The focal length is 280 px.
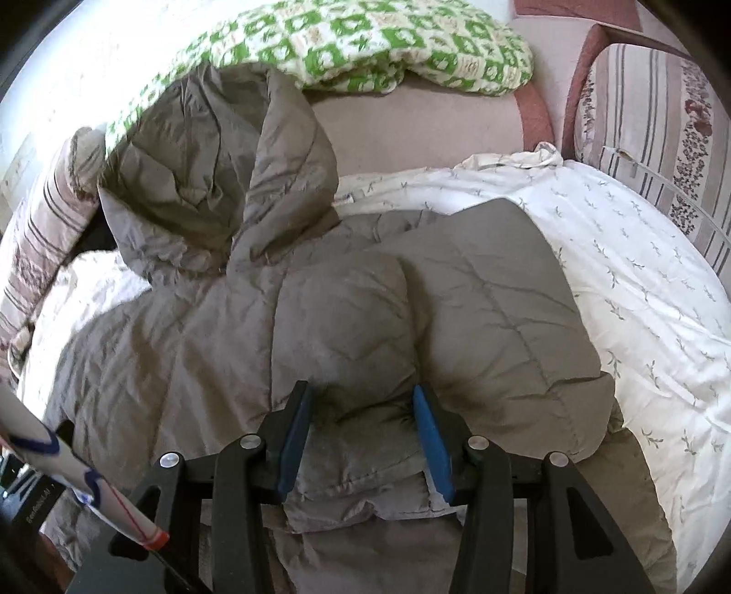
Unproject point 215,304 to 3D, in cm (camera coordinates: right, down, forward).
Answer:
(-9.6, -0.6, 16.7)

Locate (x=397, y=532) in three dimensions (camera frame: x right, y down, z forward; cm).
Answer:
(1.7, 10.2, 10.1)

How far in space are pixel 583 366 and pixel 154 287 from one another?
0.39 meters

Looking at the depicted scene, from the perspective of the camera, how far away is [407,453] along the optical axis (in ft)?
0.34

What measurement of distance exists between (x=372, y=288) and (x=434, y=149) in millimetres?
337

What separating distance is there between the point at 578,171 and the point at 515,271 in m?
0.40

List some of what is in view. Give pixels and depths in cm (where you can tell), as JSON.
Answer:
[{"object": "jacket", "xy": [320, 297], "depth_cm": 14.5}, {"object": "striped cushion", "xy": [663, 128]}]

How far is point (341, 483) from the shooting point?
0.10 metres

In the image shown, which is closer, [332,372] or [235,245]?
[332,372]

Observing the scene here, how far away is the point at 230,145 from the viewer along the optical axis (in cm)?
24.5

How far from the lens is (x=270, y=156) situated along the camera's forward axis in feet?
0.74

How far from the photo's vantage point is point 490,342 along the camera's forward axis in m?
0.13

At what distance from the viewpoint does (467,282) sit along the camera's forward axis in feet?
0.49

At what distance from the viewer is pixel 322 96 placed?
29.7 centimetres

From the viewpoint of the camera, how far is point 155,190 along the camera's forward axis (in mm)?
244

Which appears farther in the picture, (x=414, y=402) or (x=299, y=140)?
(x=299, y=140)

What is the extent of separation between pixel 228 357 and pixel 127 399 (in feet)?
0.27

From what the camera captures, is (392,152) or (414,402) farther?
(392,152)
